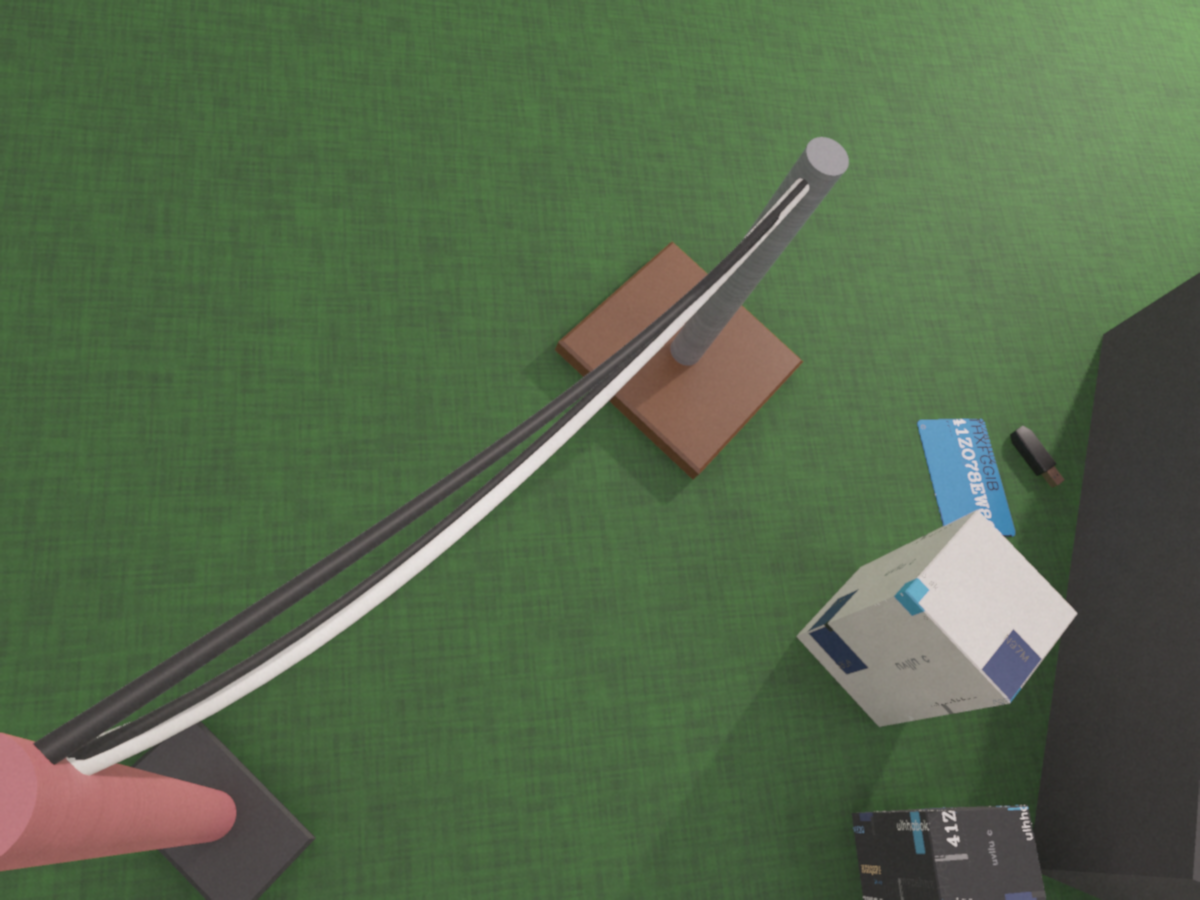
spatial distance point (897, 606) to the plug at (1036, 455): 25 centimetres
depth of point (1007, 808): 49 centimetres
the box at (939, 625) observed depth: 46 centimetres
estimated depth of the card at (964, 471): 65 centimetres
point-to-point distance the card at (964, 471)–the box at (939, 625): 22 centimetres
